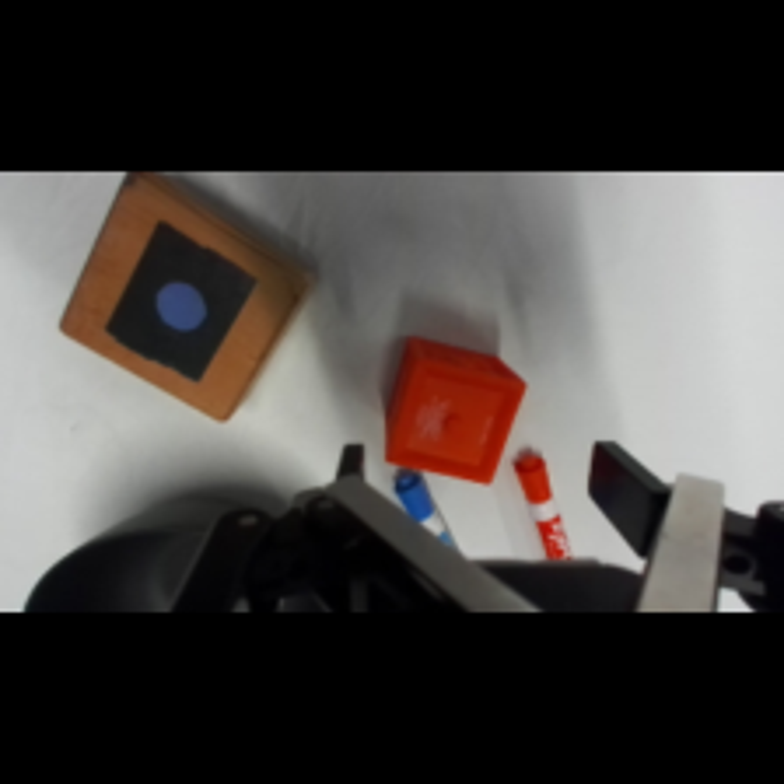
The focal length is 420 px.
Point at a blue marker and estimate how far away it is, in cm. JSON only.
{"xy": [411, 484], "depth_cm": 25.3}
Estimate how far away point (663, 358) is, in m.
0.241
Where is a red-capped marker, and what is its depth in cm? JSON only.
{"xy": [533, 470], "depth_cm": 24.8}
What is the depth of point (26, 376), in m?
0.240
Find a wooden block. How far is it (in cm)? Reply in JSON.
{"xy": [145, 201], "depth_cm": 18.2}
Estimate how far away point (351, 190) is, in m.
0.214
